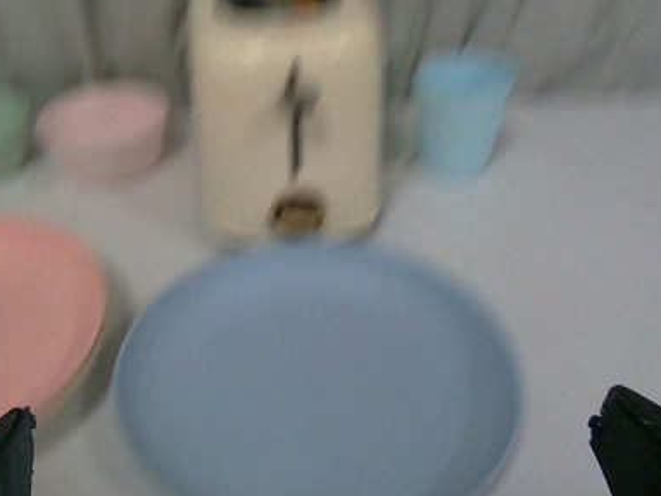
Q1. Which way is the blue plate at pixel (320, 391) from the fingertips, left or right, and how far? [mm] Positive means left.
A1. -43

Q2. In the approach direction, what's the distance between the fingertips and the blue plate? [mm]
A2. 233

